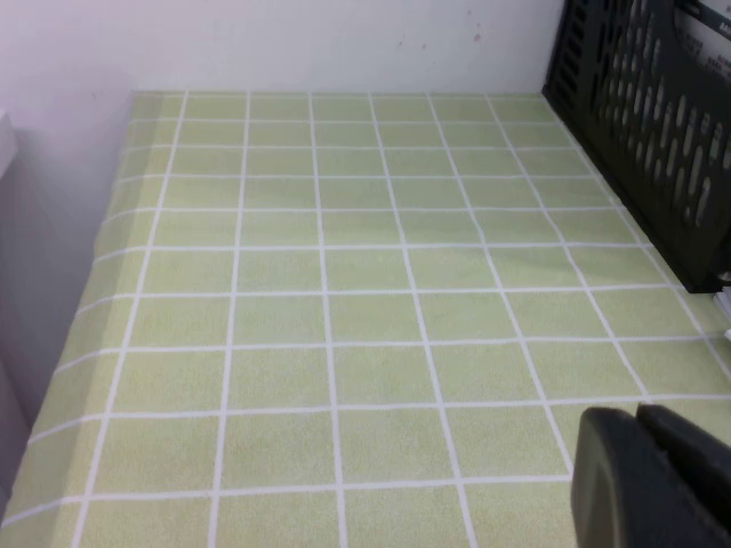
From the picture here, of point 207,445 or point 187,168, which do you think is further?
point 187,168

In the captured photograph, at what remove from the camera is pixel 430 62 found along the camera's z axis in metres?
0.576

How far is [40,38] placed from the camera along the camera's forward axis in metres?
0.522

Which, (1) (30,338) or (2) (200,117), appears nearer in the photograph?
(2) (200,117)

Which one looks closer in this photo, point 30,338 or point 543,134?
point 543,134

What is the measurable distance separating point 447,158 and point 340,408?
0.251 meters

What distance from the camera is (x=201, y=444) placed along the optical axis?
293mm

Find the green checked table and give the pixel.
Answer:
(320, 287)

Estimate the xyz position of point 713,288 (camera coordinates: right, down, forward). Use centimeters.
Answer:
(19.6, 0.4, 39.7)

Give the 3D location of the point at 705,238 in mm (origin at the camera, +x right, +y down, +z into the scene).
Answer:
(184, -24, 382)

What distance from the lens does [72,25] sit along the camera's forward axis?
0.521 meters

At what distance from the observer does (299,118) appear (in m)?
0.541

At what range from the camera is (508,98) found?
1.937 feet

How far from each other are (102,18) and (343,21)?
0.592ft

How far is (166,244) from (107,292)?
48 mm

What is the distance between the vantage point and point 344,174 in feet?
1.570

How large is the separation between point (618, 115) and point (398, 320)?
0.231 m

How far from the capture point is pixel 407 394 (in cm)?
32.3
